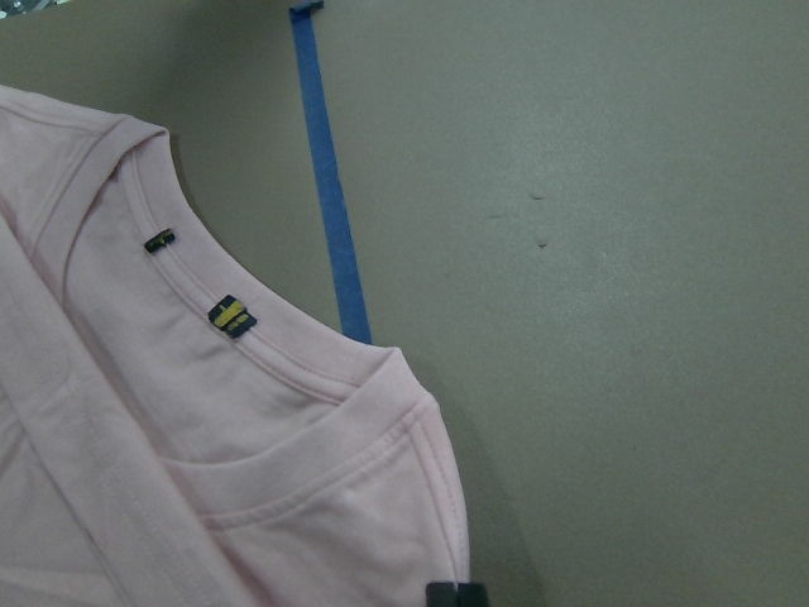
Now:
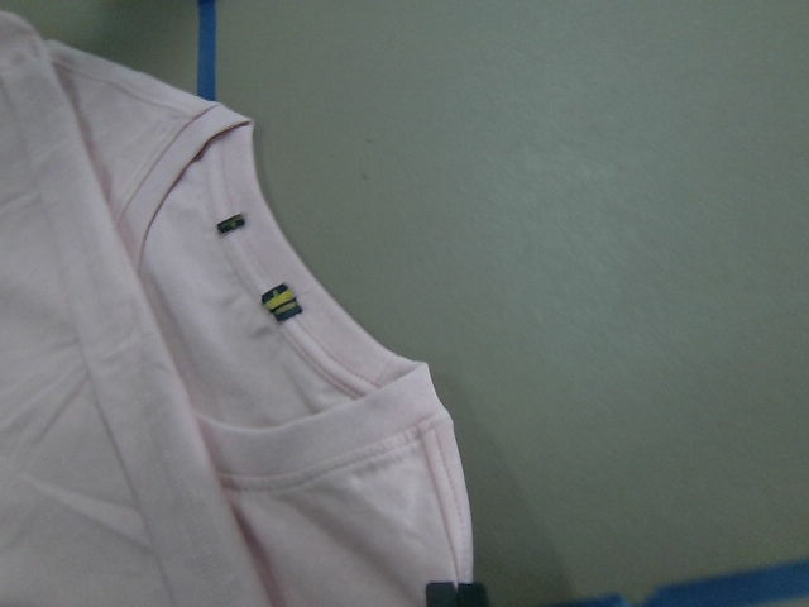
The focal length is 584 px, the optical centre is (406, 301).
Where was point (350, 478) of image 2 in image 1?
moved
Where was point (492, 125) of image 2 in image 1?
[687, 183]
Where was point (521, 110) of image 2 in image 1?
[719, 164]
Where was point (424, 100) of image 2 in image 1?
[595, 150]
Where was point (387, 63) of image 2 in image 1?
[540, 103]
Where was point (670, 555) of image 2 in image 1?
out of view
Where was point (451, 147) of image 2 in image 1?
[642, 210]
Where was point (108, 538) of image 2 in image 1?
out of view
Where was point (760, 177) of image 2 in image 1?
out of view
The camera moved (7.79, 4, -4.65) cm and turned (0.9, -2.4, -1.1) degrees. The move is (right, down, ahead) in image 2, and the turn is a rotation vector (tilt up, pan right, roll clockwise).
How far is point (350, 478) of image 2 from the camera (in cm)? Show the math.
Same point in image 1: it moved, so can't triangulate
Depth by eye ~ 18.8 cm
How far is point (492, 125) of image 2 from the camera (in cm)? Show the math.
Same point in image 1: (687, 183)
Lens distortion: small
With the camera's turn undone = (687, 183) rotated by (-0.9, 2.4, 1.1) degrees = (719, 196)
Disparity in x = 719 - 492 = 227 px
Pixels from centre = 719 - 406 = 313 px
Depth = (focal length * move right - pixels from centre * move ahead) / disparity = (584 * 7.79 - 313 * (-4.65)) / 227 = (4549.36 - (-1455.45)) / 227 = 6004.81 / 227 = 26.5 cm
